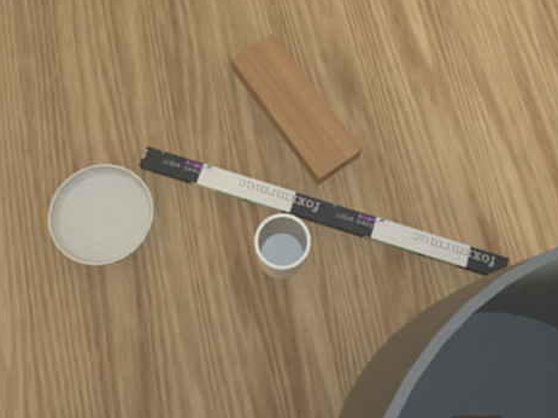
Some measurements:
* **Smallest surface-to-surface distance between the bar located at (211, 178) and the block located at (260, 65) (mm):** 10 mm
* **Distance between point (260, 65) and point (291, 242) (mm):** 117 mm
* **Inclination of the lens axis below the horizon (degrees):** 77 deg
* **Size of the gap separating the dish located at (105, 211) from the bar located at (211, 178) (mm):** 6 mm
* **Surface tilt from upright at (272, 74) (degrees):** 90 deg
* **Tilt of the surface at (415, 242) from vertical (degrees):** 89 deg
